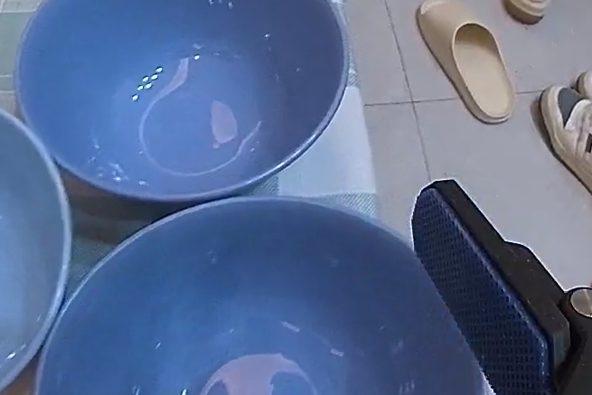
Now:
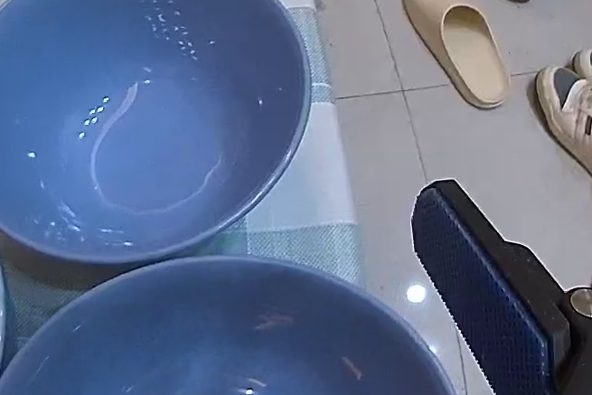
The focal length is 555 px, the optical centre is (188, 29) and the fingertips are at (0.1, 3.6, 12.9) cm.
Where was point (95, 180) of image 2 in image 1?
[143, 143]
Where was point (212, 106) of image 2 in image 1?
[253, 80]
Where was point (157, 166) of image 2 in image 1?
[201, 133]
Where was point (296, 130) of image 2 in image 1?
[332, 100]
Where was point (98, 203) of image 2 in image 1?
[146, 163]
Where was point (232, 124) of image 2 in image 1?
[270, 96]
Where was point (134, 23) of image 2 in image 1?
[187, 2]
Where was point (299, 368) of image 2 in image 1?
[329, 312]
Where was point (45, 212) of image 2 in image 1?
[99, 166]
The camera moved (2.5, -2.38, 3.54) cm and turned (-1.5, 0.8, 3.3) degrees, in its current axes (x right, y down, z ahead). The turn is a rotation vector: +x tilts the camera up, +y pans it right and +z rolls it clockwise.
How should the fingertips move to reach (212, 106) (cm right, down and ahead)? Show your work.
Same point in image 1: (253, 80)
Lens distortion: small
Without the rotation = (253, 80) rotated by (1.5, -0.8, -3.3) degrees = (247, 62)
Disparity in y = 62 − 106 = -44 px
Pixels from centre = 62 − 29 = 33 px
Depth = (focal length × move down − pixels from centre × move ahead) / disparity = (555 × (-2.38) − 33 × 3.54) / (-44) = (-1320.9 − 116.82) / (-44) = -1437.72 / (-44) = 32.7 cm
Right of the camera = (x − centre x) × depth / focal length = (212 − 188) × 32.7 / 555 = 1.4 cm
Down from the camera = (y − centre y) × depth / focal length = (106 − 29) × 32.7 / 555 = 4.5 cm
Offset = (right, down, depth) − fingertips = (1.4, 4.5, 32.7) − (0.1, 3.6, 12.9) = (1.3, 0.9, 19.8) cm
If I closed now, would that point be between the fingertips? no
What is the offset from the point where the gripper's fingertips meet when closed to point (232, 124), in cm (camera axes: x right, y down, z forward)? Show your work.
Same point in image 1: (270, 96)
Lens distortion: small
Without the rotation = (270, 96) rotated by (1.5, -0.8, -3.3) degrees = (265, 77)
Disparity in y = 77 − 124 = -47 px
Pixels from centre = 77 − 29 = 48 px
Depth = (focal length × move down − pixels from centre × move ahead) / disparity = (555 × (-2.38) − 48 × 3.54) / (-47) = (-1320.9 − 169.92) / (-47) = -1490.82 / (-47) = 31.7 cm
Right of the camera = (x − centre x) × depth / focal length = (232 − 188) × 31.7 / 555 = 2.5 cm
Down from the camera = (y − centre y) × depth / focal length = (124 − 29) × 31.7 / 555 = 5.4 cm
Offset = (right, down, depth) − fingertips = (2.5, 5.4, 31.7) − (0.1, 3.6, 12.9) = (2.4, 1.8, 18.8) cm
If I closed now, would that point be between the fingertips? no
